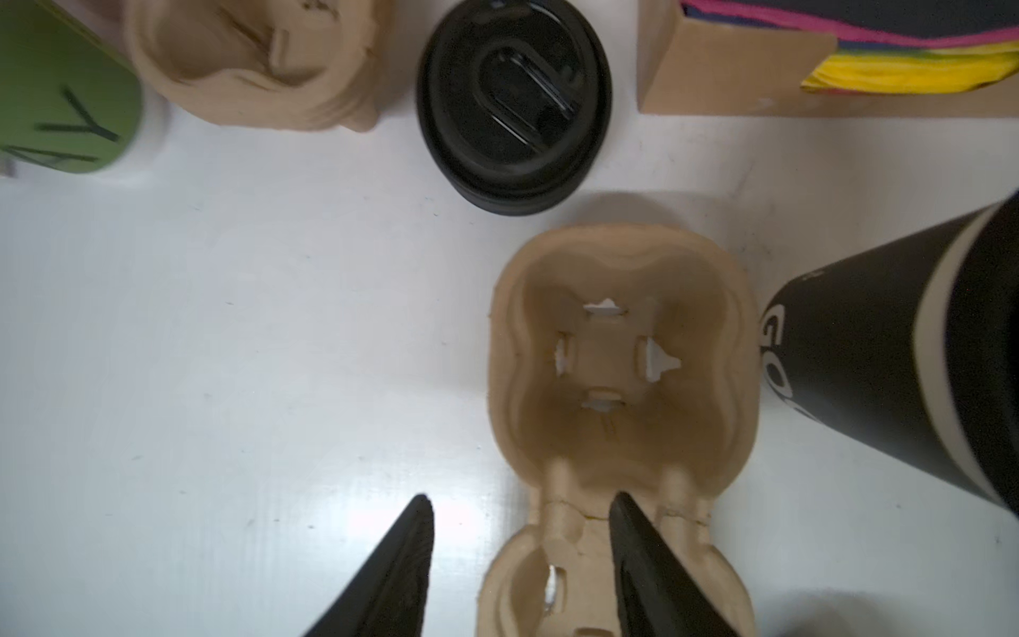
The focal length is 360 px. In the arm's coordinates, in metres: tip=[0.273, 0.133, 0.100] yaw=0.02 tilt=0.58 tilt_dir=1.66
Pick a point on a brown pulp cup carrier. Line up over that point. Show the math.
Brown pulp cup carrier: pixel (603, 425)
Spot straight below the gripper: (522, 459)
Error right in the picture ≈ 0.036 m
Error up in the picture ≈ 0.007 m
Picture right, in the arm's axes = (cos(yaw), sin(yaw)) = (cos(0.02), sin(0.02)) = (1.000, 0.020)
Picture up, in the arm's axes = (-sin(yaw), cos(yaw)) = (-0.020, 1.000)
Move = error right * picture right + error up * picture up = 0.036 * (1.000, 0.020) + 0.007 * (-0.020, 1.000) = (0.036, 0.008) m
New position = tip + move = (0.273, 0.133) + (0.036, 0.008) = (0.309, 0.141) m
Length of the move = sqrt(0.036^2 + 0.008^2) = 0.037 m
Lined up before moving (within 0.02 m)? 0.037 >= 0.02, so no
